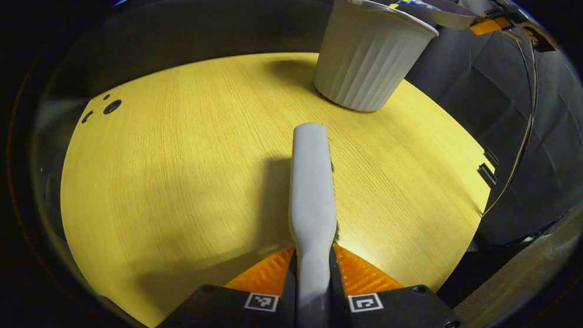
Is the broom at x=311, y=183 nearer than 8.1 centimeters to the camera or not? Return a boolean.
False
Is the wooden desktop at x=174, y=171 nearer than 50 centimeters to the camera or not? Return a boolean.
True
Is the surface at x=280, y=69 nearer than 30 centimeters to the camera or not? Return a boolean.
False
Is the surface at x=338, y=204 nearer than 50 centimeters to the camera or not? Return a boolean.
True
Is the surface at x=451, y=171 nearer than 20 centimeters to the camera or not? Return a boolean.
False
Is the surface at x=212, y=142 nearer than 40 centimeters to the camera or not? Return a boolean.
True
